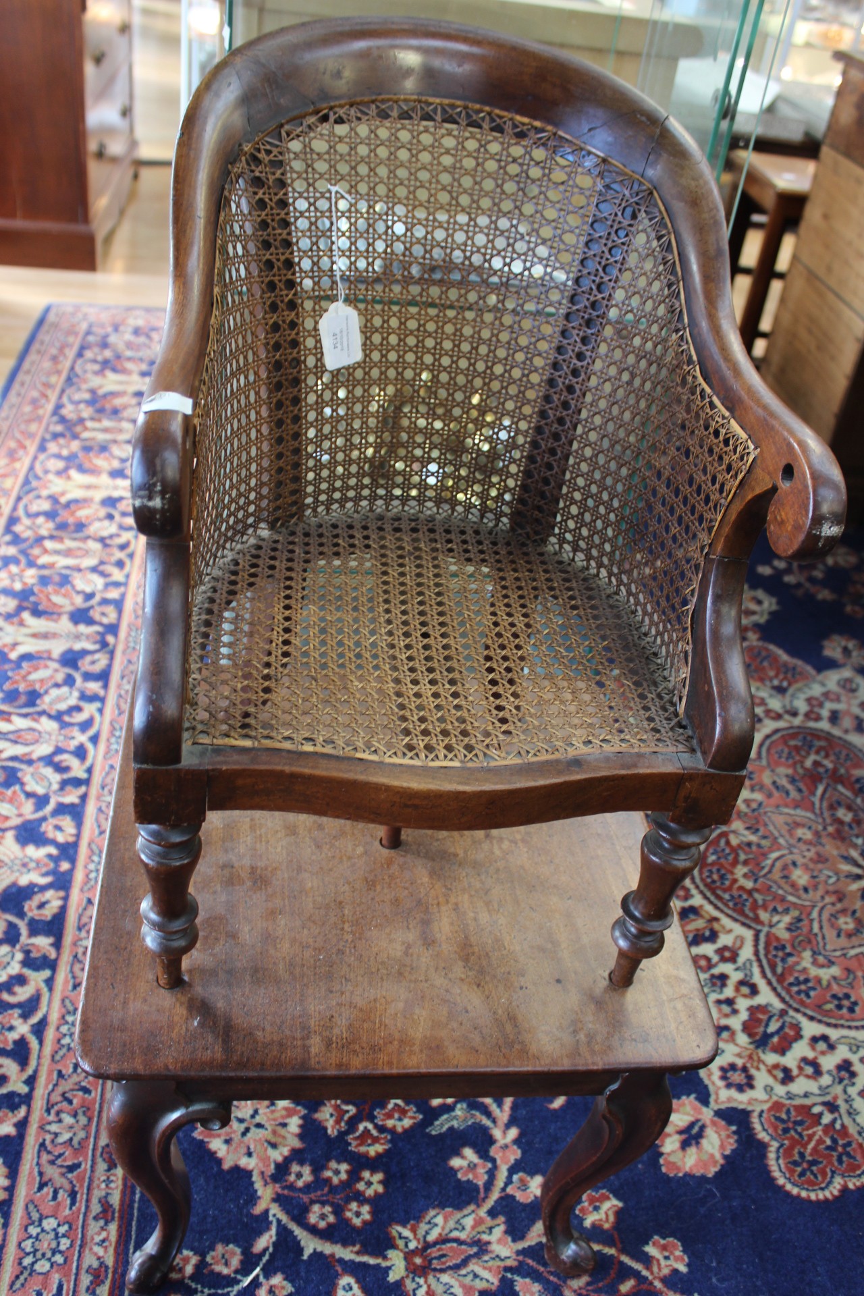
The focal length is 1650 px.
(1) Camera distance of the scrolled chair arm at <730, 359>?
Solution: The depth is 0.918 m.
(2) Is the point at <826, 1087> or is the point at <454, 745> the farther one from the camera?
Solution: The point at <826, 1087>, it's more distant.
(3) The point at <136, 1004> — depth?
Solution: The depth is 0.886 m.
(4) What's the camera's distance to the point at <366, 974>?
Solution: Its depth is about 0.922 m.
